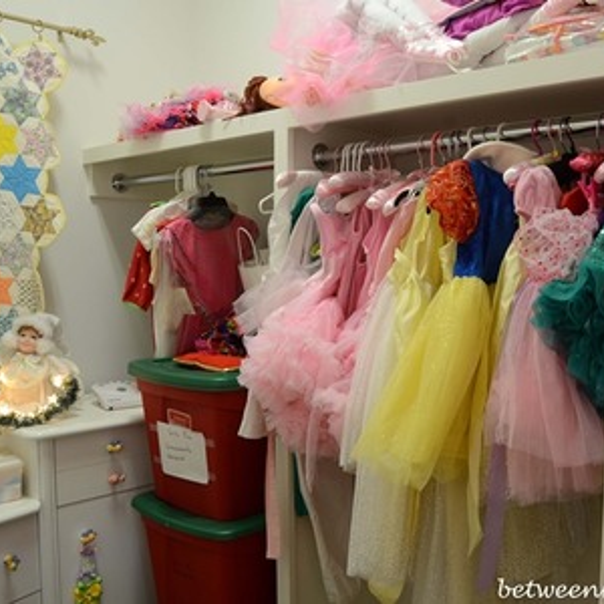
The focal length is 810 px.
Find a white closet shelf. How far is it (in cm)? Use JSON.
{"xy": [377, 117], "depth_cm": 199.0}
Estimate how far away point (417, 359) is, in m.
1.66
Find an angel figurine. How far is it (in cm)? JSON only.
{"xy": [23, 377], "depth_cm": 243.0}
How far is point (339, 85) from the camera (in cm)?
196.0
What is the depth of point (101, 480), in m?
2.47
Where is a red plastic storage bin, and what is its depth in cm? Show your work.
Location: (206, 435)
Opposite edges: (158, 359), (238, 518)
Apparent size = sqrt((238 - 158)^2 + (518 - 359)^2) = 178 px
Actual size ≈ 51.0 cm
Distance = focal length * actual size / apparent size = 810 * 51.0 / 178 = 232.1 cm
